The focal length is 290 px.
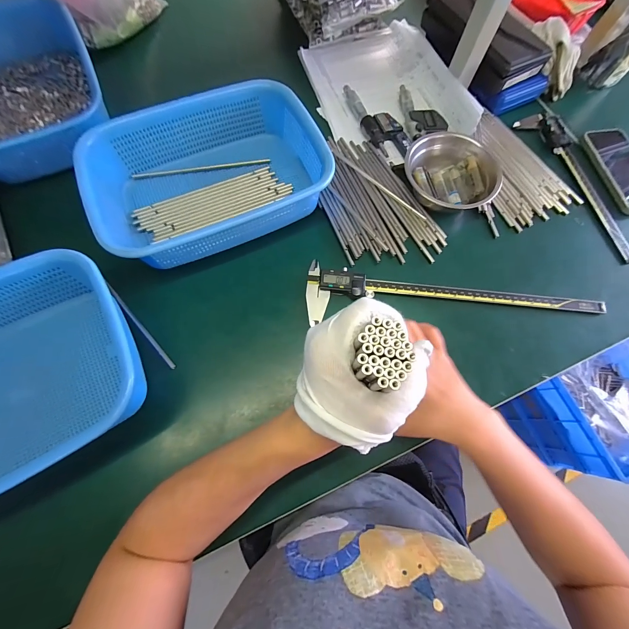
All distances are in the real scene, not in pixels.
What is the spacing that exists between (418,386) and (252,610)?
0.170 m

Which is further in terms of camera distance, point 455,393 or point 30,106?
point 30,106

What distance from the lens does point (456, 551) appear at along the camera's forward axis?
0.691ft

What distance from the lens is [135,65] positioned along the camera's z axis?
535 millimetres

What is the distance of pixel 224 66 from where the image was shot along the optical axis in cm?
60.3

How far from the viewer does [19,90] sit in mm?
459

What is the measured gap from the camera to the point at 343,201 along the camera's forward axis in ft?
1.383

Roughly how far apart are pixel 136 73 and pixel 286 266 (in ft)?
1.619

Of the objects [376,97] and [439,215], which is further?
[376,97]

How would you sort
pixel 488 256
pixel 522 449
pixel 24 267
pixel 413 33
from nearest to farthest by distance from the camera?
1. pixel 522 449
2. pixel 24 267
3. pixel 488 256
4. pixel 413 33

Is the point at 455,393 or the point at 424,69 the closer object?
the point at 455,393

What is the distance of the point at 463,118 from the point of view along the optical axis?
437 millimetres

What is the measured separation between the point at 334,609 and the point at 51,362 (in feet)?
1.477

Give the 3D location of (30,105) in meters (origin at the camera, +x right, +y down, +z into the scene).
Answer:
(-0.433, -0.319, 0.453)

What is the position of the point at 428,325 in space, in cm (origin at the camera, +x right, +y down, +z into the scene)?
(12.3, 1.2, 31.4)

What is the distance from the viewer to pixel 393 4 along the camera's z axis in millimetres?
495

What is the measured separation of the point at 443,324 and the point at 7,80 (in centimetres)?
74.9

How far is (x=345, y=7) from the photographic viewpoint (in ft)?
1.566

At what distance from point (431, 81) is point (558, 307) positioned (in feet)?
1.321

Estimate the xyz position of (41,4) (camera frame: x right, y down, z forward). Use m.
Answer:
(-0.395, -0.449, 0.430)

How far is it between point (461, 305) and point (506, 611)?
287 millimetres

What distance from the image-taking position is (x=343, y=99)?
48.3 cm

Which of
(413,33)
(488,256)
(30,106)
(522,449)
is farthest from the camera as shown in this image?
(413,33)
